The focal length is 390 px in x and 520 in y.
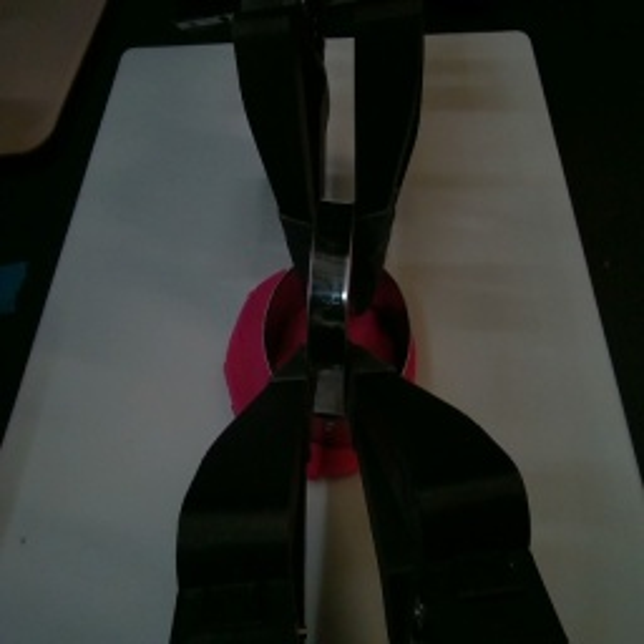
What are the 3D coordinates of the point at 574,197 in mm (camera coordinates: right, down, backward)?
(110, -43, -171)

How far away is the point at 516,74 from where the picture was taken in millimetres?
190

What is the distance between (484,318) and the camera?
0.156 meters

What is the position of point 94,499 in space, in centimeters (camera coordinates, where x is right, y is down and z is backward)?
(-8.3, 4.6, -13.9)

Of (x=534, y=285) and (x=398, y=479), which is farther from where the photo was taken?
(x=534, y=285)

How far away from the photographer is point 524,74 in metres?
0.190

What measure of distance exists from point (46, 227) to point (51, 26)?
0.315 feet

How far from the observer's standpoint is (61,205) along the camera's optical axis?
0.175 meters

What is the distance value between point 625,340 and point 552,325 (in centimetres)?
2.9

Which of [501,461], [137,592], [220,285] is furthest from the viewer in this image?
[220,285]

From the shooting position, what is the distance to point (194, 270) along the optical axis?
16.4 centimetres

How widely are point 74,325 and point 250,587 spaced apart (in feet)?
0.428

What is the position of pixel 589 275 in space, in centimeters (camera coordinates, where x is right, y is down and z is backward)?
(11.0, -1.6, -16.1)

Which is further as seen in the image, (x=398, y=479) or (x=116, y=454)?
(x=116, y=454)

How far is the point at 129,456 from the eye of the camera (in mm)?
144

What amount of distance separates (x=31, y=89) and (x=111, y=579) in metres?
0.181

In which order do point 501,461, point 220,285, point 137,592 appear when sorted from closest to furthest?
point 501,461 < point 137,592 < point 220,285

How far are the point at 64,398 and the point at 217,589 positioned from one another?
0.379 ft

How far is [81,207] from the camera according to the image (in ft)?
0.571

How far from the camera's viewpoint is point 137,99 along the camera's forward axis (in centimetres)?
19.0

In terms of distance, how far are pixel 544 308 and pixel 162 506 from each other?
156mm

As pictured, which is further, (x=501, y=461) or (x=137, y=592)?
(x=137, y=592)

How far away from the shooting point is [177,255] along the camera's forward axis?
16.7 cm
